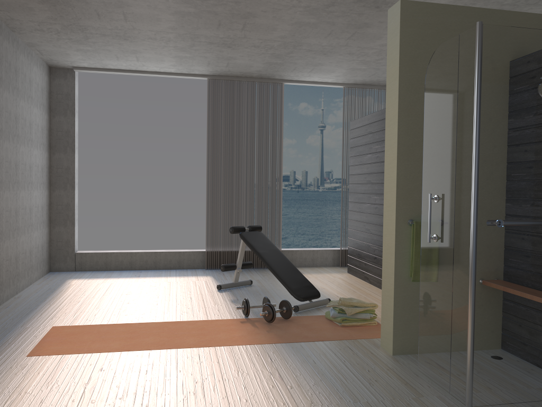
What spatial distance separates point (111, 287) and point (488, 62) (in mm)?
4594

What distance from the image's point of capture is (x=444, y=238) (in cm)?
277

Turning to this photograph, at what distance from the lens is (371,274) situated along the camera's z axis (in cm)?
588

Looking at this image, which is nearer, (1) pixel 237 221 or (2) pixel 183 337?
(2) pixel 183 337

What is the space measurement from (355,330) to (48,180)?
4583mm

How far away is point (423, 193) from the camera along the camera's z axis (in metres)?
3.01

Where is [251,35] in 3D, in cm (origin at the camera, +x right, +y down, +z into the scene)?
(-20, -174, 489)

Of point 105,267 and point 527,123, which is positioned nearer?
point 527,123

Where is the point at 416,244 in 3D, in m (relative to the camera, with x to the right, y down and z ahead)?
(1.02, 0.28, 3.30)

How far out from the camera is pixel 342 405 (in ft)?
8.45

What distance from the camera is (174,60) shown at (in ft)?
19.3

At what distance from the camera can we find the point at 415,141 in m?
3.34

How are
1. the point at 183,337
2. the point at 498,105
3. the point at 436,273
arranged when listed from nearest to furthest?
the point at 498,105 < the point at 436,273 < the point at 183,337

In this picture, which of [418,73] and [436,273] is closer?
[436,273]

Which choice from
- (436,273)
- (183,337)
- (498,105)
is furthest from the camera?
(183,337)

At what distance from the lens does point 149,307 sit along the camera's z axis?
4.60m

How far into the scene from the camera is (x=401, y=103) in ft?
10.9

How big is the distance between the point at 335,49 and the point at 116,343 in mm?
3822

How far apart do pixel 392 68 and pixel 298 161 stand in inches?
1329

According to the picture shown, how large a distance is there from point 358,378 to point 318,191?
33.8m

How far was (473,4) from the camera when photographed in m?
3.98

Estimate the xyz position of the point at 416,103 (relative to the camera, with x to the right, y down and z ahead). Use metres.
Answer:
(1.03, -0.71, 3.33)

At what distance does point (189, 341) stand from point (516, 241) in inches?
93.7
